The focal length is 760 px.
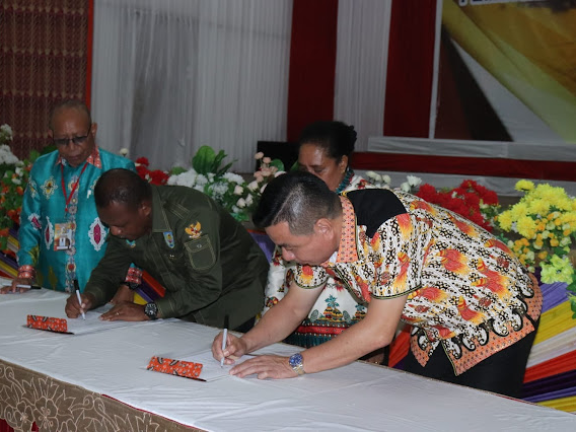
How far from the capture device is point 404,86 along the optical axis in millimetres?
11582

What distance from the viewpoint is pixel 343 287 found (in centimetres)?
256

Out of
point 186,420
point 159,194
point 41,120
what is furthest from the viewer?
point 41,120

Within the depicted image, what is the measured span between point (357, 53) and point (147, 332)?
33.8ft

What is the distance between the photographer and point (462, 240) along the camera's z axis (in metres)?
1.82

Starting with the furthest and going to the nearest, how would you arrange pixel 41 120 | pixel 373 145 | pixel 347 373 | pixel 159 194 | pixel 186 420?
pixel 373 145 > pixel 41 120 > pixel 159 194 > pixel 347 373 > pixel 186 420

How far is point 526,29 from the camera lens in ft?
35.1

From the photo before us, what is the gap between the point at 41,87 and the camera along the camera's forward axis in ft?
27.7

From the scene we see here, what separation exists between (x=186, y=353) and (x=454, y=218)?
2.54 feet

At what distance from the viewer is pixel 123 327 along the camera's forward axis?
2.26 metres

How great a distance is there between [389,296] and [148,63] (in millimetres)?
8918

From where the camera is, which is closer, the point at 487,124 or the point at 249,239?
the point at 249,239

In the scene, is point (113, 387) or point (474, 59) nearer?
point (113, 387)

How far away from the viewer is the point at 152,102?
10121mm

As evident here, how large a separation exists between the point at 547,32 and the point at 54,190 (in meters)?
9.17

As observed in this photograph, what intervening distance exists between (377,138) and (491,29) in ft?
7.65

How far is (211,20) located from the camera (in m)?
10.5

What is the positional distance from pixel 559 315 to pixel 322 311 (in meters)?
0.83

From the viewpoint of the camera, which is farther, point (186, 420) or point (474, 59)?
point (474, 59)

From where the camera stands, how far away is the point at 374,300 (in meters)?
1.66

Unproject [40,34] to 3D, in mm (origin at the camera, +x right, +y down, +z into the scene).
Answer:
(-2747, -2006, 8373)

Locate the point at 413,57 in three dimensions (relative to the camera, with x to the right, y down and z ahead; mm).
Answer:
(1906, -2415, 11488)

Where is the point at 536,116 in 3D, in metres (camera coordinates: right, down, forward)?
(3.52, -1.41, 10.66)
